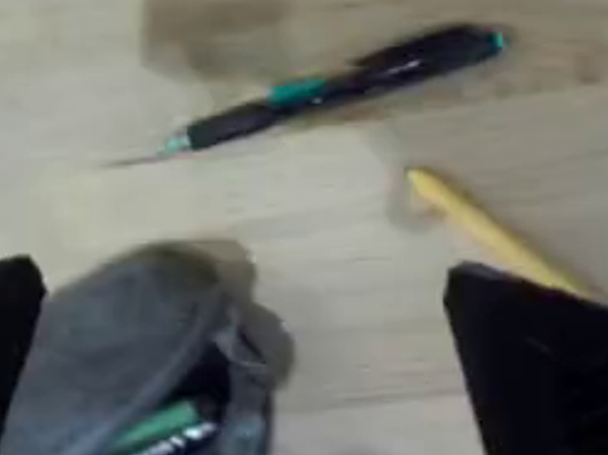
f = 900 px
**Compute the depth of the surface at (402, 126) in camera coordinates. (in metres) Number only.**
0.369

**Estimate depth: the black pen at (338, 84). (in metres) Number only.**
0.353

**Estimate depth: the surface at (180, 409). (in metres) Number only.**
0.392

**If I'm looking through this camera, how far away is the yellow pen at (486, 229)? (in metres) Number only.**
0.375

